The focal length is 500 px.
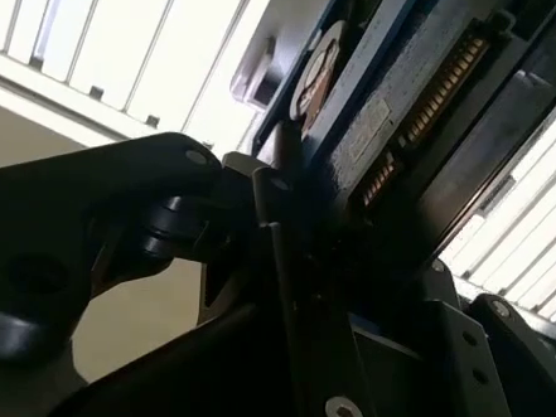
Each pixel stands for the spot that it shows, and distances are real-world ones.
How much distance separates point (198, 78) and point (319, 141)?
22.3 centimetres

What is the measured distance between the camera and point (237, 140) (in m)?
0.35

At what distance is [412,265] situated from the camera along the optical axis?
10.3 cm

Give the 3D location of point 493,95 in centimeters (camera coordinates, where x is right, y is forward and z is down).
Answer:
(3.9, 8.8, -2.1)

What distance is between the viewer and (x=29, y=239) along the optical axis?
0.07 m

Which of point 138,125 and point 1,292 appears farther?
point 138,125

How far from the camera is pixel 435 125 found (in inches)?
3.78

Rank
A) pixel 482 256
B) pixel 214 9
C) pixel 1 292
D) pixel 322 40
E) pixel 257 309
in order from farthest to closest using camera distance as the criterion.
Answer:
pixel 482 256 → pixel 214 9 → pixel 322 40 → pixel 257 309 → pixel 1 292

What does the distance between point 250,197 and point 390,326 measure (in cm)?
4.2

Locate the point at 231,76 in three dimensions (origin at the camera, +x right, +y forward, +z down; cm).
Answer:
(-3.0, 33.1, -8.8)

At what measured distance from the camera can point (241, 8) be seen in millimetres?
308

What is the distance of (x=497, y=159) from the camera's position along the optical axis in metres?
0.09

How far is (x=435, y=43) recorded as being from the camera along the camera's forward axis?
9.8 centimetres

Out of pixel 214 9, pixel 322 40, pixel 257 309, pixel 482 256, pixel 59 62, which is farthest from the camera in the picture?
pixel 482 256

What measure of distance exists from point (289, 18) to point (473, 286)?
10.59 inches

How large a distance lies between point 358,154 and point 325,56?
64 mm

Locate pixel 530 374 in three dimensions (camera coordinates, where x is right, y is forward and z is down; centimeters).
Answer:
(5.0, 9.6, 3.3)

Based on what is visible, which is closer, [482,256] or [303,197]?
[303,197]

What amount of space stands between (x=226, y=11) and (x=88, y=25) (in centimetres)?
8.7

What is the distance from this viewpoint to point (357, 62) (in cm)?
12.8

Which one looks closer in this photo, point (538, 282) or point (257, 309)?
point (257, 309)

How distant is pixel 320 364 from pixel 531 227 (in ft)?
1.22

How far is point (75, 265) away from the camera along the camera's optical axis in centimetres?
7.1
